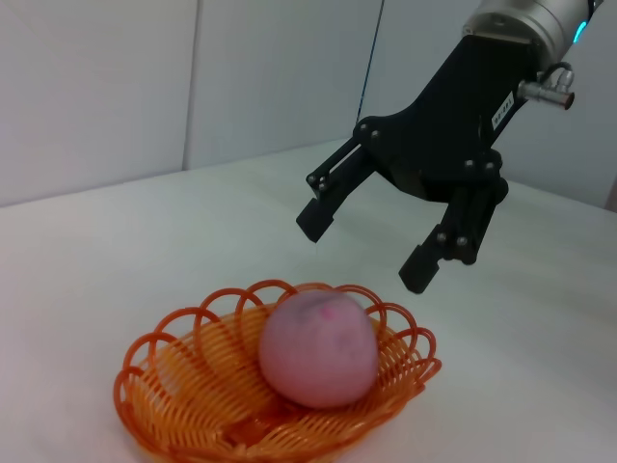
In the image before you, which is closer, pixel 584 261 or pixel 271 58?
pixel 584 261

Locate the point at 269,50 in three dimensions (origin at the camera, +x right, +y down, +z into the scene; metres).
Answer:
(-0.037, -0.208, 0.668)

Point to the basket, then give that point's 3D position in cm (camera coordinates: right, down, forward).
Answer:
(174,387), at (-6.1, 7.3, 28.3)

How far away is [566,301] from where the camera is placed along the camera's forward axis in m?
0.484

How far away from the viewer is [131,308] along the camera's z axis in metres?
0.370

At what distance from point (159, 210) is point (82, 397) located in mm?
254

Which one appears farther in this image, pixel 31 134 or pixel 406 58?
pixel 406 58

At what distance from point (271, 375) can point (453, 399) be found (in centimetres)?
11.1

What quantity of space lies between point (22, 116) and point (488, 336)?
383 mm

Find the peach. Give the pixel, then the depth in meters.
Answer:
[317, 350], 0.287 meters

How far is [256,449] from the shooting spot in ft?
0.884

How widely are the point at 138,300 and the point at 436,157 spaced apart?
21.2cm

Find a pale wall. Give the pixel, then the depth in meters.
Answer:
(117, 87), 0.518 meters

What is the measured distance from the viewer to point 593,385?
0.374 meters

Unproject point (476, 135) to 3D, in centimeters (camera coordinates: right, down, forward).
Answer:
(8.2, -4.6, 27.7)

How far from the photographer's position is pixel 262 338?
1.015 ft

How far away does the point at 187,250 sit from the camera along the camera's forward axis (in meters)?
0.458

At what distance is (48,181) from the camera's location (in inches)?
19.65

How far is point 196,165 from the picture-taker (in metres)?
0.639

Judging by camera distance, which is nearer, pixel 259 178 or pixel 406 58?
pixel 259 178
